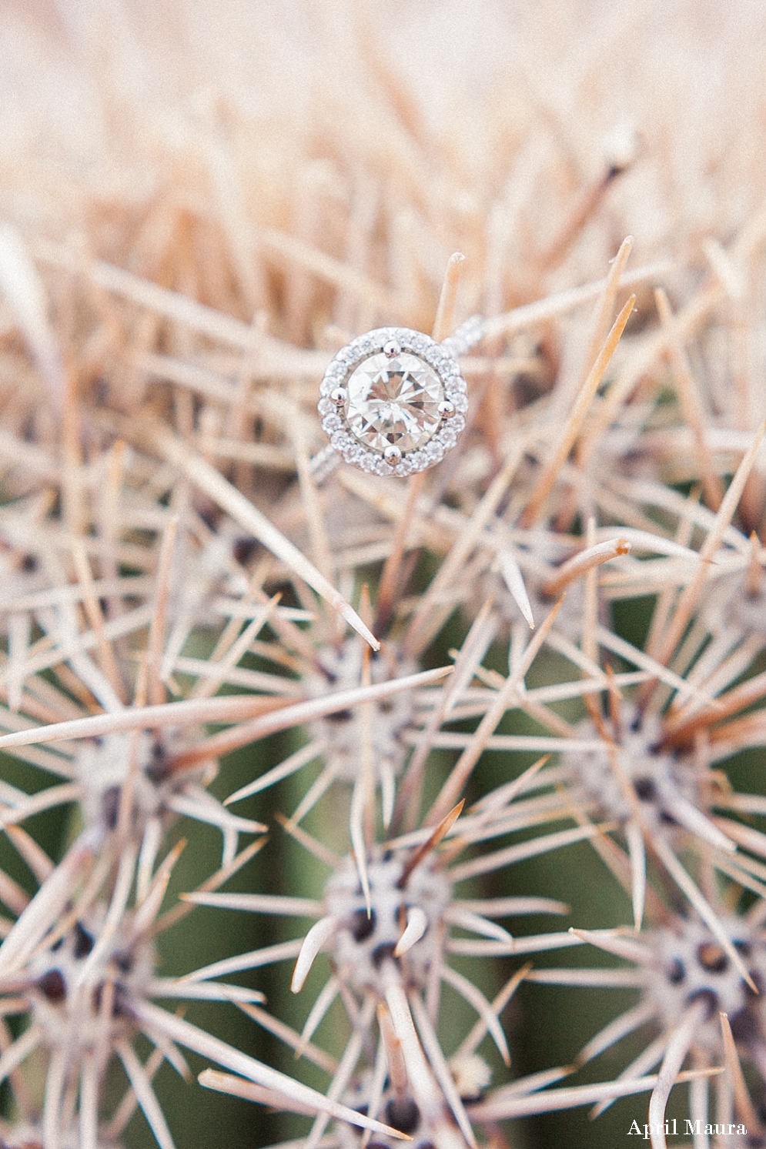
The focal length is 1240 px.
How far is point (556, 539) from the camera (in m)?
0.09
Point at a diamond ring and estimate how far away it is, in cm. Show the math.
Location: (396, 399)
Edge pixels: (335, 452), (476, 325)
Span in the image = √((476 - 335)² + (452 - 325)²) = 190 px
True span ≈ 1.3 cm
Distance from the camera = focal length × true span / span in the image = 1240 × 1.3 / 190 = 8.5 cm
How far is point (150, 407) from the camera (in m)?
0.11
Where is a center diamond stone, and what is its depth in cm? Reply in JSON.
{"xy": [393, 402], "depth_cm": 8.3}
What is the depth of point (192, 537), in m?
0.10
